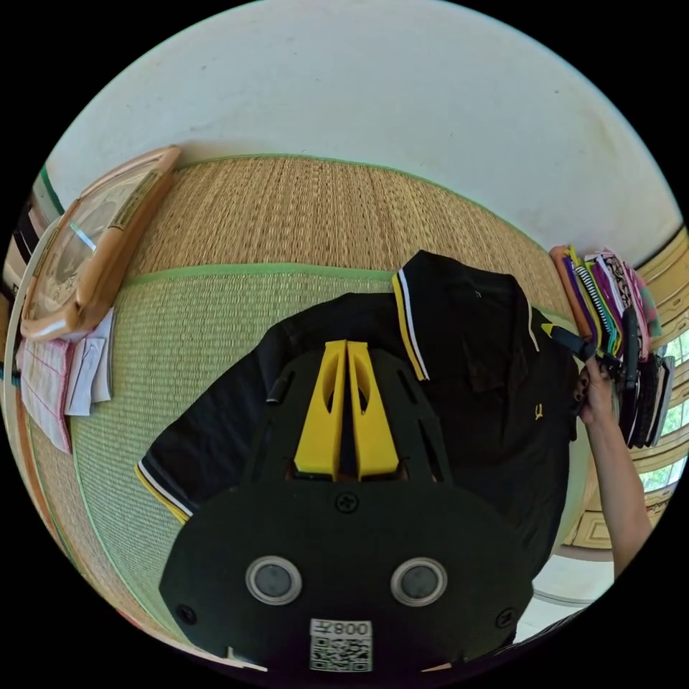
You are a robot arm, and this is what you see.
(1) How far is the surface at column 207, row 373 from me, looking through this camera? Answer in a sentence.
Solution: The distance from the camera to the surface at column 207, row 373 is 142 millimetres.
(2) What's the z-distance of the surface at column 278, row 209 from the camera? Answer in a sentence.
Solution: The surface at column 278, row 209 lies at roughly 193 millimetres from the camera.
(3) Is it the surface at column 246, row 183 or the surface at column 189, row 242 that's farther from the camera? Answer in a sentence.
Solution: Of the two, the surface at column 246, row 183 and the surface at column 189, row 242, the farther is the surface at column 246, row 183.
